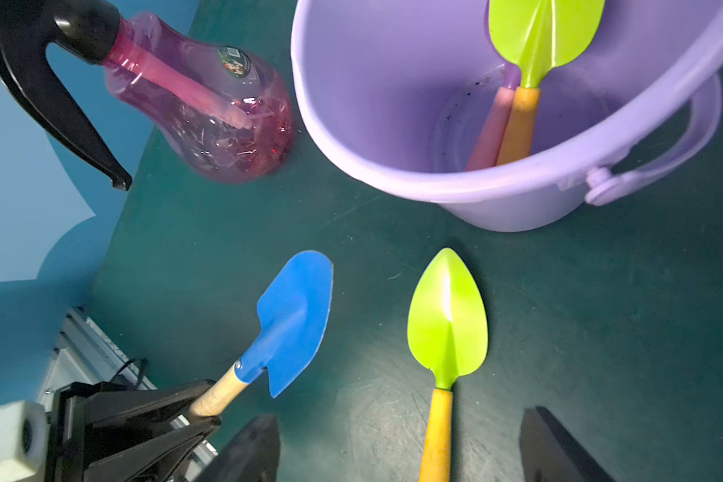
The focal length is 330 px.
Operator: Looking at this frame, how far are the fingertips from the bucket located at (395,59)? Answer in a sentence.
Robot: The gap from the gripper tips to the bucket located at (395,59) is around 25.2 centimeters.
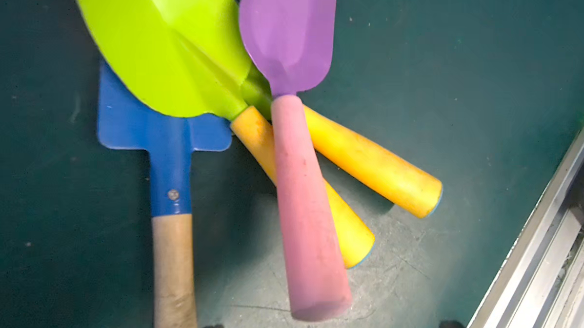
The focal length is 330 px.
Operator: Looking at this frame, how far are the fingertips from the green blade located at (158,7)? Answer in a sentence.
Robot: The gap from the gripper tips to the green blade located at (158,7) is around 14.9 centimeters.
